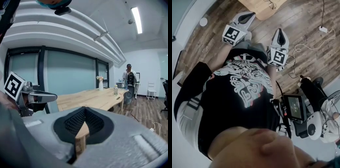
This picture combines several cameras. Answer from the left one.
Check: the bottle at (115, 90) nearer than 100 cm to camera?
Yes

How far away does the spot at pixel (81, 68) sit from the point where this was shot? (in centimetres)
144.9 cm

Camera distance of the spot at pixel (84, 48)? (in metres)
1.085 m

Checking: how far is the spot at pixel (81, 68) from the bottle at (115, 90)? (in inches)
43.6 in

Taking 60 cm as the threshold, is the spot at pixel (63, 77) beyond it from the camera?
Yes

